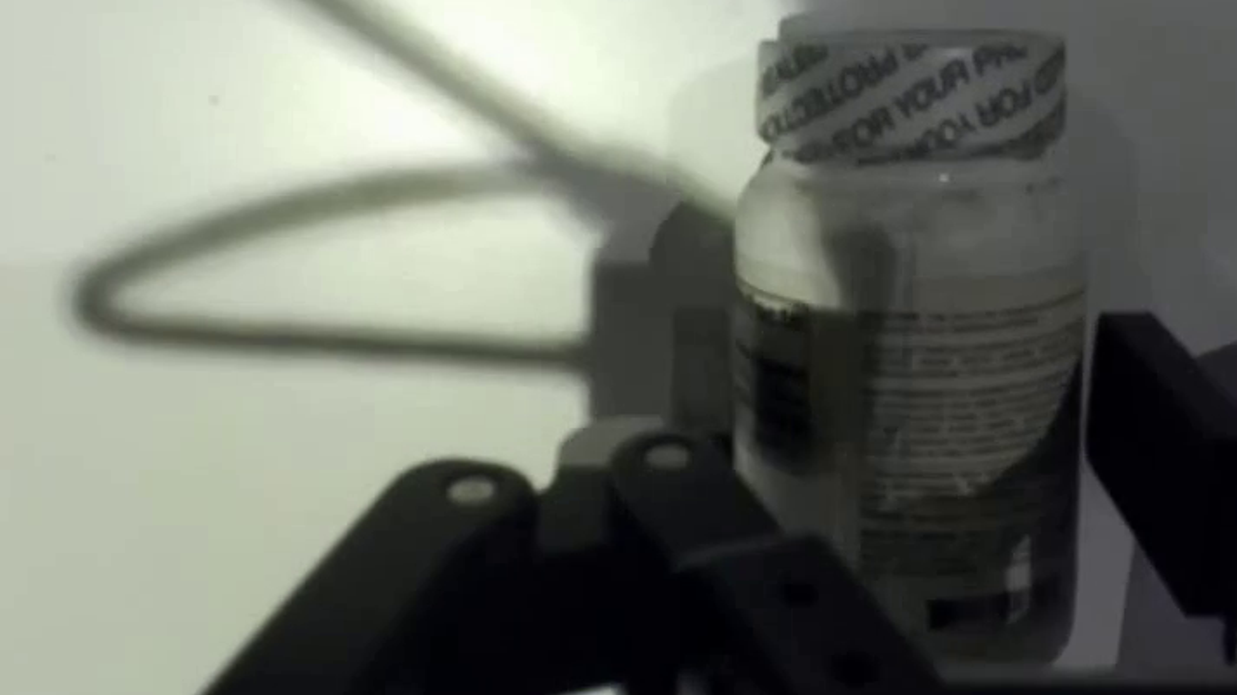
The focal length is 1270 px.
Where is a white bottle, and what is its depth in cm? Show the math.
Pixel: (906, 345)
Edges: (732, 337), (1087, 350)
Size in pixels = √((1087 − 732)² + (350 − 337)²) = 355 px
Physical size ≈ 4.3 cm
Distance from the camera = focal length × physical size ÷ size in pixels = 1270 × 4.3 ÷ 355 = 15.4 cm
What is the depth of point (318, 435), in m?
0.205
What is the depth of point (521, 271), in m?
0.199
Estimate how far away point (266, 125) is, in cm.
19.5
